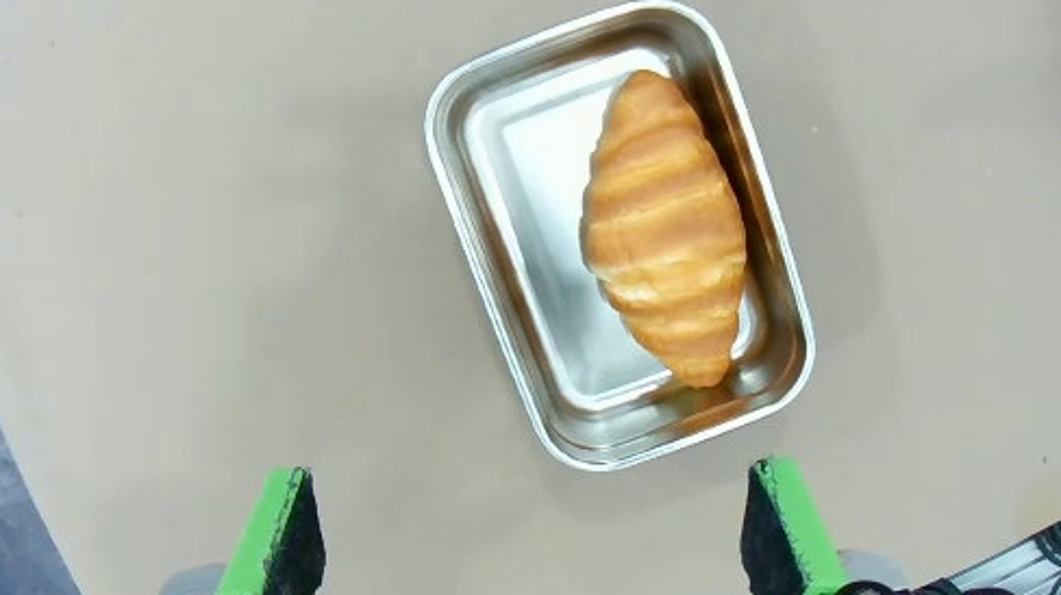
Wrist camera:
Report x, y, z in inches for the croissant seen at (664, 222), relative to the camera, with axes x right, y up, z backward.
(2.6, 0.7, -12.9)
